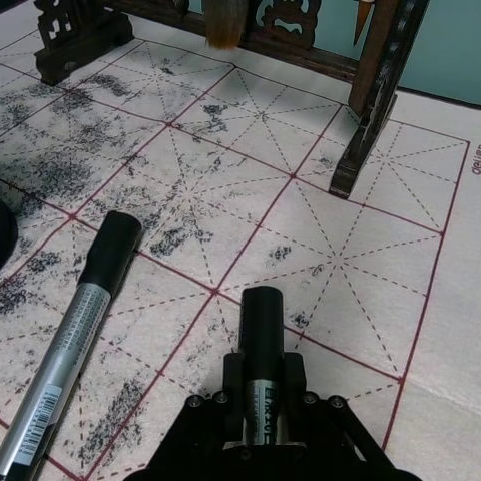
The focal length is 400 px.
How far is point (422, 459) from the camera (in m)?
0.158
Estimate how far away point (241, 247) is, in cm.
22.1
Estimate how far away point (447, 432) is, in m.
0.164
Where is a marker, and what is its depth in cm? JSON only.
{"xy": [111, 251], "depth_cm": 19.7}
